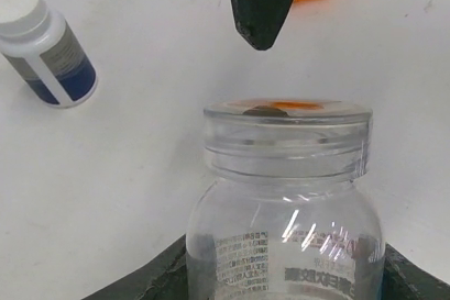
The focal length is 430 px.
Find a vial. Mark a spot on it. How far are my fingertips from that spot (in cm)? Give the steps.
Where the fingertips would meet: at (285, 242), depth ≈ 14.9 cm
Vial: at (286, 246), depth ≈ 9.2 cm
Ahead = object depth − fingertip depth = 9.2 − 14.9 = -5.7 cm
Right of the fingertips ≈ 0.0 cm
Down from the fingertips ≈ -0.6 cm
Straight-line distance = √(ahead² + right² + down²) = √((-5.7)² + 0.0² + (-0.6)²) = 5.7 cm
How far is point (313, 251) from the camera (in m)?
0.09
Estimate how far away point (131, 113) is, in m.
0.35
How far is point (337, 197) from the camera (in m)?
0.10
